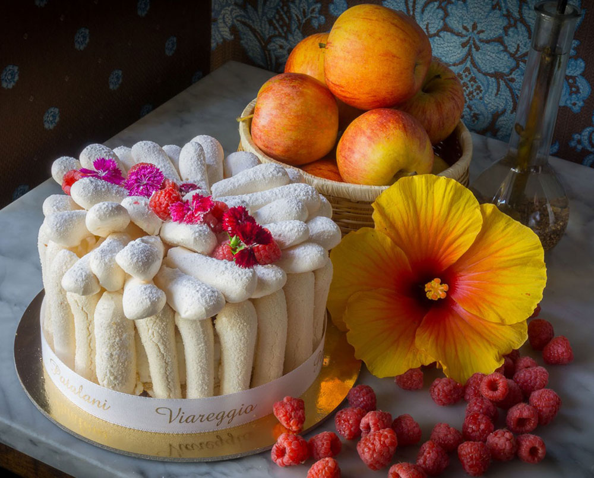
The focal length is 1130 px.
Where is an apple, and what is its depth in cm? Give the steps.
Position in the image: (376, 57)
Endpoints: (325, 73), (428, 40)
Span in the image = sqrt((428 - 325)^2 + (73 - 40)^2) = 108 px
True span: about 8.3 cm
Depth = focal length * true span / span in the image = 1130 * 8.3 / 108 = 86.8 cm
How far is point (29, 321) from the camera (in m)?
0.812
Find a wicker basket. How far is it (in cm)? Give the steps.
Position in the image: (360, 194)
Endpoints: (237, 149), (467, 172)
Span in the image = sqrt((467 - 237)^2 + (172 - 149)^2) = 231 px
True span: about 17.5 cm
Depth = focal length * true span / span in the image = 1130 * 17.5 / 231 = 85.6 cm
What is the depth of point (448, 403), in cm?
77.7
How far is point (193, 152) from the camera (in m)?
0.791
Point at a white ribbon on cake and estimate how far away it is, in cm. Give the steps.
Position in the image: (182, 406)
Endpoints: (63, 395), (308, 387)
Span in the image = sqrt((308 - 63)^2 + (395 - 387)^2) = 245 px
True span: about 15.8 cm
Depth = focal length * true span / span in the image = 1130 * 15.8 / 245 = 72.9 cm
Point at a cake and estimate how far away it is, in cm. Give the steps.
Position in the image: (183, 268)
Endpoints: (40, 258), (330, 280)
Span in the image = sqrt((330 - 40)^2 + (280 - 258)^2) = 291 px
True span: about 18.4 cm
Depth = focal length * true span / span in the image = 1130 * 18.4 / 291 = 71.5 cm
